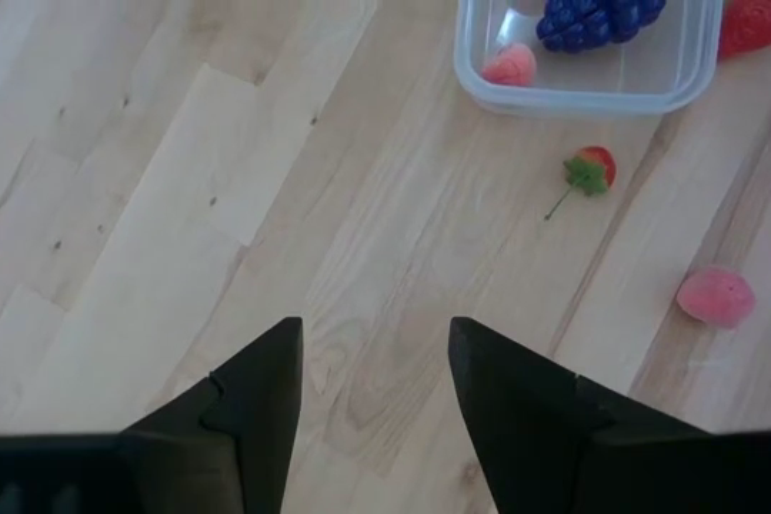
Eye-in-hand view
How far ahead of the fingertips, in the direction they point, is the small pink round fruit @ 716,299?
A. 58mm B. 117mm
B. 117mm

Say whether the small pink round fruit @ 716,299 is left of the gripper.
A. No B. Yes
A. No

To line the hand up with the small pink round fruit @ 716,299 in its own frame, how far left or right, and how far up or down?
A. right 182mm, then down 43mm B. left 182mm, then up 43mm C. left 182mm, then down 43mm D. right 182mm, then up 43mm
A. right 182mm, then down 43mm

